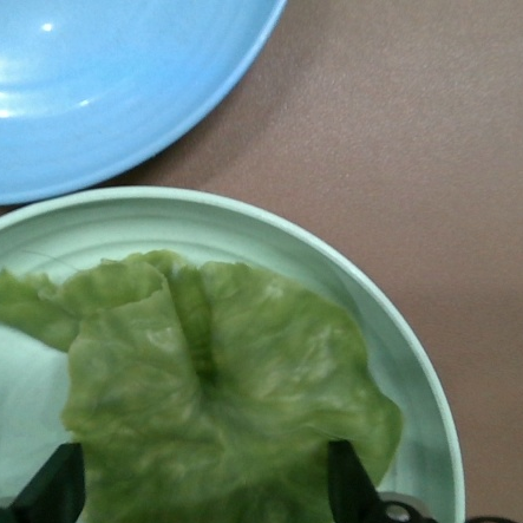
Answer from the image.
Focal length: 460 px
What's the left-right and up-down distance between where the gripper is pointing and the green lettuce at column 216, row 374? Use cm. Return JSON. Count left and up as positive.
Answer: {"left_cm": -0.4, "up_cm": 3.2}
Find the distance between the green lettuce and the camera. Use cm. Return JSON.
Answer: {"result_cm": 15.0}
